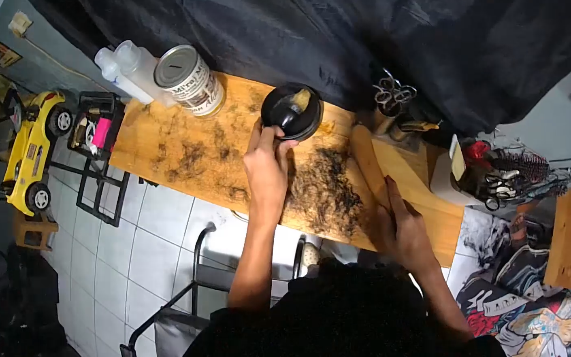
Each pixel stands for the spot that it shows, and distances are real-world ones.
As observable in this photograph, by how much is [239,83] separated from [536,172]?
2.715ft

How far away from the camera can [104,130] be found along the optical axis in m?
0.837

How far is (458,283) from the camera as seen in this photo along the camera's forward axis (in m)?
1.101

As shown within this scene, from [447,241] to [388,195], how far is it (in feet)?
0.533

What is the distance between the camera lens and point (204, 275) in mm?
1301

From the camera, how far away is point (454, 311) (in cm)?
27.8

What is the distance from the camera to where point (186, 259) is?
135.7 centimetres

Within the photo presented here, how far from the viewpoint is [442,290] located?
0.291 m

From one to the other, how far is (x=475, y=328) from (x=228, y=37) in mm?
1495

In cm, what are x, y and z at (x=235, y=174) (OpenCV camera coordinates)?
(-9.1, -0.7, 44.9)

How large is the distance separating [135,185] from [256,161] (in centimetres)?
149.4

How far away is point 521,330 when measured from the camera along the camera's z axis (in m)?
0.515

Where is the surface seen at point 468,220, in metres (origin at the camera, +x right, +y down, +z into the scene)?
(1.069, 0.237, 1.152)

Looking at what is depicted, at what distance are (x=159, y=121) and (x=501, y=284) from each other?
1558 millimetres

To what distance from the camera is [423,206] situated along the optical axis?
1.325 ft

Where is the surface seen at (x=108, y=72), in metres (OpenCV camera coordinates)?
(-0.352, -0.210, 0.365)

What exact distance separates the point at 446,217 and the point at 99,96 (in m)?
1.344

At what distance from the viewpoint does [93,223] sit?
146.9 cm
